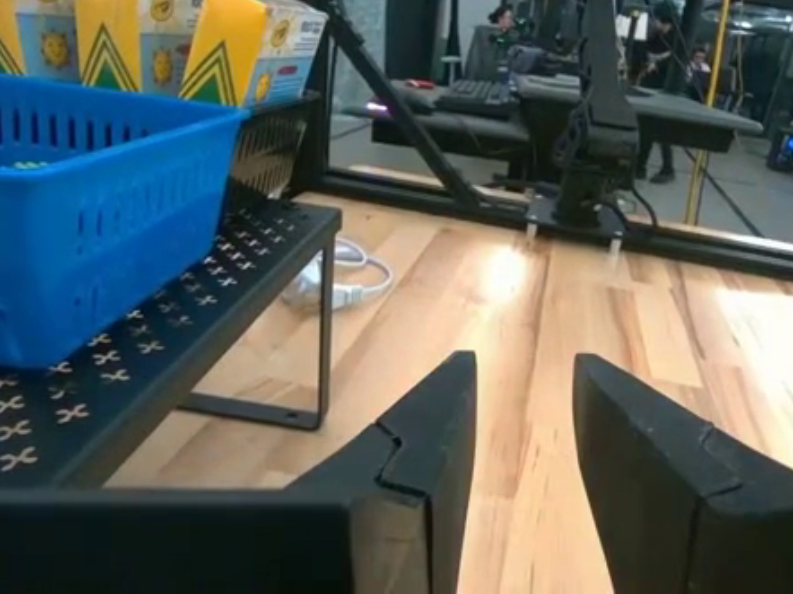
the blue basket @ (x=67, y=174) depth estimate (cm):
13
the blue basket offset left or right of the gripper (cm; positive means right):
-10
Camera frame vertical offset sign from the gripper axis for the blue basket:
up
